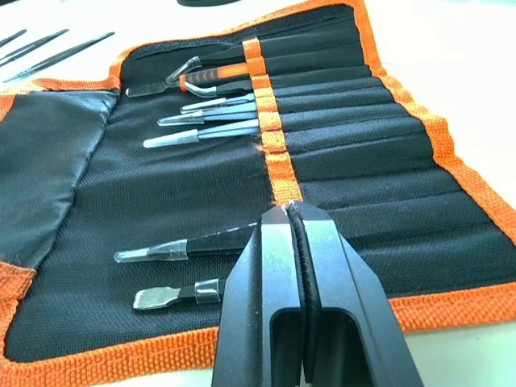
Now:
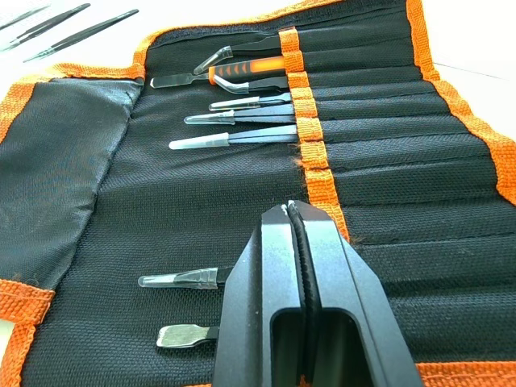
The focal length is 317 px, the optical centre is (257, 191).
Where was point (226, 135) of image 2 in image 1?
[195, 131]
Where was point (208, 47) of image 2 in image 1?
[178, 59]
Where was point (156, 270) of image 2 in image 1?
[131, 247]
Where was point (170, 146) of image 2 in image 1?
[144, 145]
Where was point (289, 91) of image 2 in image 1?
[252, 92]
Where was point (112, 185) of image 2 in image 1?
[90, 180]
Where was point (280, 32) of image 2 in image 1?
[244, 42]
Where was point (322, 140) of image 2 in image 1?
[280, 129]
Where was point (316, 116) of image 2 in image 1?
[276, 110]
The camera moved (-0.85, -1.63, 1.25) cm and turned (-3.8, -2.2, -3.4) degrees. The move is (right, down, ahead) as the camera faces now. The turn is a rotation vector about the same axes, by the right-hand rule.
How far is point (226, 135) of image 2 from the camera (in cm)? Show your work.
In image 1: (195, 131)
Lens distortion: small
With the camera's turn undone = (195, 131) rotated by (3.8, 2.2, 3.4) degrees = (211, 106)
Parallax in y = 106 − 135 = -29 px
Pixels from centre = 106 − 191 = -85 px
Depth = (focal length × move down − pixels from centre × move ahead) ÷ parallax = (317 × (-1.63) − (-85) × 1.25) ÷ (-29) = (-516.71 − (-106.25)) ÷ (-29) = -410.46 ÷ (-29) = 14.2 cm
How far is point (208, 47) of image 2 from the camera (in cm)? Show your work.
In image 1: (178, 59)
Lens distortion: small
With the camera's turn undone = (178, 59) rotated by (3.8, 2.2, 3.4) degrees = (197, 31)
Parallax in y = 31 − 47 = -16 px
Pixels from centre = 31 − 191 = -160 px
Depth = (focal length × move down − pixels from centre × move ahead) ÷ parallax = (317 × (-1.63) − (-160) × 1.25) ÷ (-16) = (-516.71 − (-200)) ÷ (-16) = -316.71 ÷ (-16) = 19.8 cm
